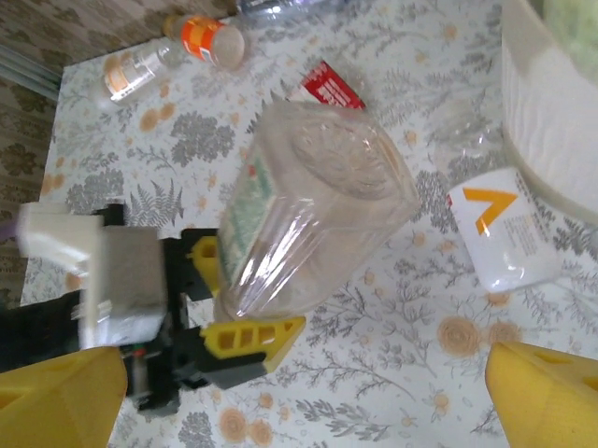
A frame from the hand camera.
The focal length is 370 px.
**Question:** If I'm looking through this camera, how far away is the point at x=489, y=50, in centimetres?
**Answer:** 39.7 cm.

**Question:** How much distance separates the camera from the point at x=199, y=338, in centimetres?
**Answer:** Close to 19.4 cm.

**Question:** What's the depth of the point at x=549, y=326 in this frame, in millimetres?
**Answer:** It's roughly 332 mm from the lens.

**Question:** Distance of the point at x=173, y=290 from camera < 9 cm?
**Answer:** no

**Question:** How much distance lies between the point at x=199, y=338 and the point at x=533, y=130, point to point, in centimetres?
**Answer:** It comes to 24.8 cm.

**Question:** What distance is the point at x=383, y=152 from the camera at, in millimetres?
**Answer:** 167 mm.

